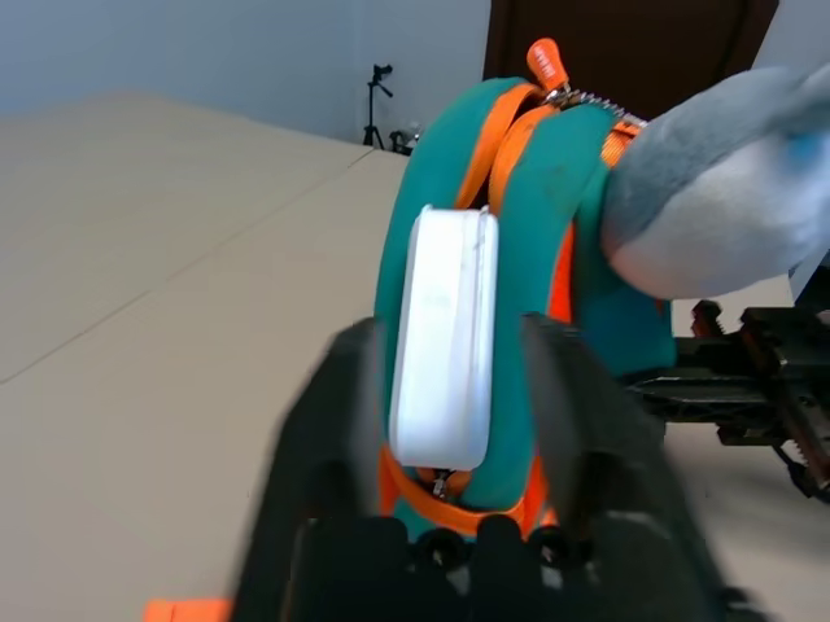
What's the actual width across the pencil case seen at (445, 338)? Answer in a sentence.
The pencil case seen at (445, 338) measures 2.7 cm across.
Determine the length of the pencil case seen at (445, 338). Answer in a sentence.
From one end to the other, the pencil case seen at (445, 338) is roughly 8.7 cm.
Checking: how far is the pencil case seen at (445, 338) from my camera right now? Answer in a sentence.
The pencil case seen at (445, 338) sits 14.8 cm from the camera.
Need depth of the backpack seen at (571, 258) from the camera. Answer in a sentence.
As far as I can tell, the backpack seen at (571, 258) is 19.8 cm from the camera.
